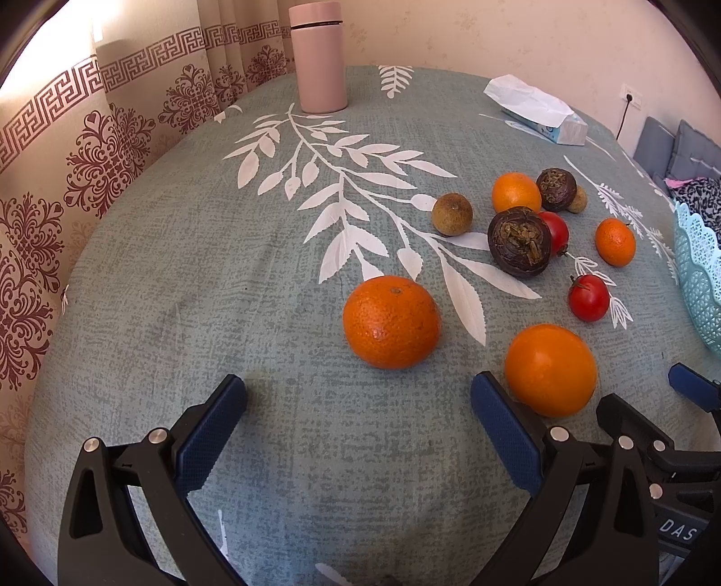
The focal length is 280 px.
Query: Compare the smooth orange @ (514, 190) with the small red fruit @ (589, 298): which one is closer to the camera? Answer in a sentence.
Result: In this photo, of the smooth orange @ (514, 190) and the small red fruit @ (589, 298), the one closer to the camera is the small red fruit.
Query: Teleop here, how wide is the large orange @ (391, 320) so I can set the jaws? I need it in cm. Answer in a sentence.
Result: The width across the large orange @ (391, 320) works out to 3.6 cm.
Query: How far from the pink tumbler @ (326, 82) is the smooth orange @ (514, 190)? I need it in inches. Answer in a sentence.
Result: distance from the smooth orange @ (514, 190) to the pink tumbler @ (326, 82) is roughly 10.7 in
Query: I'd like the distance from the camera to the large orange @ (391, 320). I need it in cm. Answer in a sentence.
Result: The camera sees the large orange @ (391, 320) at a depth of 9.7 cm.
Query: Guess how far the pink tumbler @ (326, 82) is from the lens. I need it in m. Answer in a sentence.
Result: The z-distance from the camera to the pink tumbler @ (326, 82) is 0.270 m.
